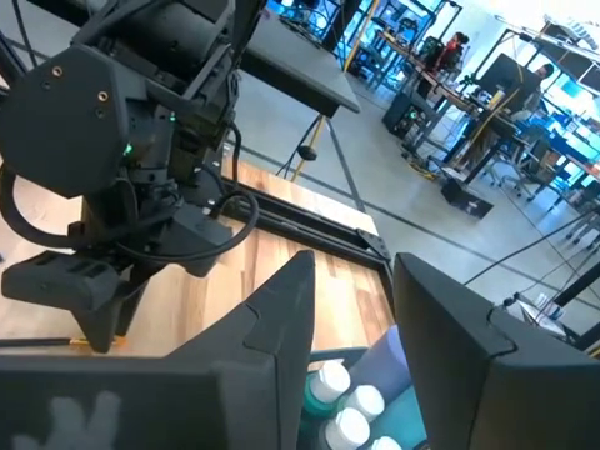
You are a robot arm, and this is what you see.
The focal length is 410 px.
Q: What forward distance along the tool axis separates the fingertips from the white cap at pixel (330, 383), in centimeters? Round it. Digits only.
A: 16
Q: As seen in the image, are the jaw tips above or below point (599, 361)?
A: above
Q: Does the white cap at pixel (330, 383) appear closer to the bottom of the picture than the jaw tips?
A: yes
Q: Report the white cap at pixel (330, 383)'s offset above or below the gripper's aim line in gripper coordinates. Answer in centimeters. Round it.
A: 18 down
